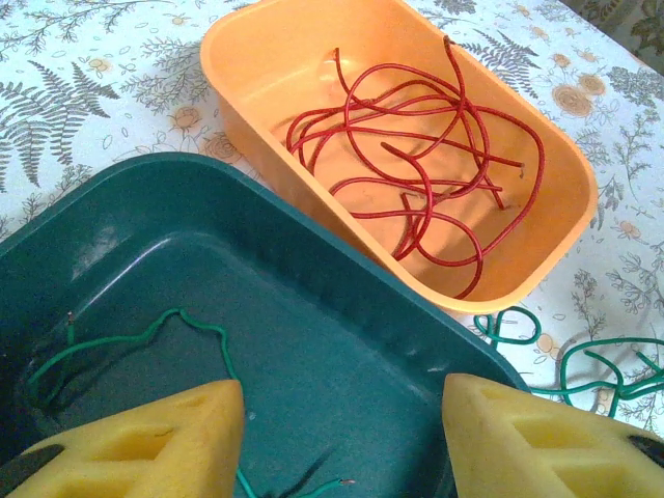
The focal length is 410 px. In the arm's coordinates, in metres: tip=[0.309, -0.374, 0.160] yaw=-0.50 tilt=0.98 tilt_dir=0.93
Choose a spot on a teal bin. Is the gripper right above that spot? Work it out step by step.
Teal bin: pixel (342, 244)
Spot straight below the gripper: (293, 441)
Error right in the image ≈ 0.014 m
Error up in the image ≈ 0.082 m
Image right, in the arm's axes = (cos(yaw), sin(yaw)) = (cos(-0.50), sin(-0.50)) = (0.878, -0.479)
Image up, in the arm's axes = (-sin(yaw), cos(yaw)) = (0.479, 0.878)
Move = error right × image right + error up × image up = 0.014 × (0.878, -0.479) + 0.082 × (0.479, 0.878) = (0.052, 0.065) m
Target = tip + move = (0.309, -0.374) + (0.052, 0.065) = (0.361, -0.309) m
Length of the move = √(0.052² + 0.065²) = 0.083 m
Lined up (within 0.02 m)? 0.083 ≥ 0.02, so no
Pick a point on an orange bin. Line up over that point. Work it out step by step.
Orange bin: pixel (259, 62)
Spot straight below the gripper: (293, 441)
Error right in the image ≈ -0.037 m
Error up in the image ≈ 0.242 m
Image right, in the arm's axes = (cos(yaw), sin(yaw)) = (cos(-0.50), sin(-0.50)) = (0.878, -0.479)
Image up, in the arm's axes = (-sin(yaw), cos(yaw)) = (0.479, 0.878)
Move = error right × image right + error up × image up = -0.037 × (0.878, -0.479) + 0.242 × (0.479, 0.878) = (0.083, 0.230) m
Target = tip + move = (0.309, -0.374) + (0.083, 0.230) = (0.392, -0.144) m
Length of the move = √(0.083² + 0.230²) = 0.245 m
Lined up already (within 0.02 m)? 0.245 ≥ 0.02, so no
